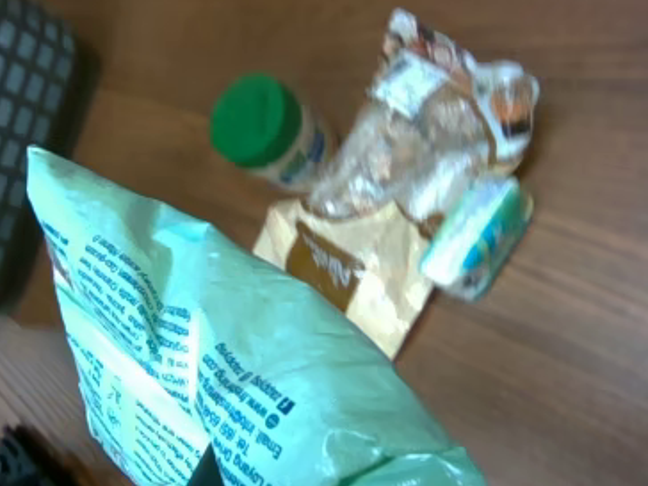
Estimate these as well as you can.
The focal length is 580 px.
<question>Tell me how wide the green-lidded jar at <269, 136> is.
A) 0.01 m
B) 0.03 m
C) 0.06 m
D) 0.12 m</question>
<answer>C)</answer>
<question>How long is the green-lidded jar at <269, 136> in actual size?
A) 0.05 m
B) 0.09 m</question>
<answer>B)</answer>
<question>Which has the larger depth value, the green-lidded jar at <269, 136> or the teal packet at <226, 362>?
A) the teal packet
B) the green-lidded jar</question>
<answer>B)</answer>
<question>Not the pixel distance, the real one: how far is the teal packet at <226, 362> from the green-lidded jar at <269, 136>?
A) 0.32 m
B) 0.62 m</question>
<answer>A)</answer>
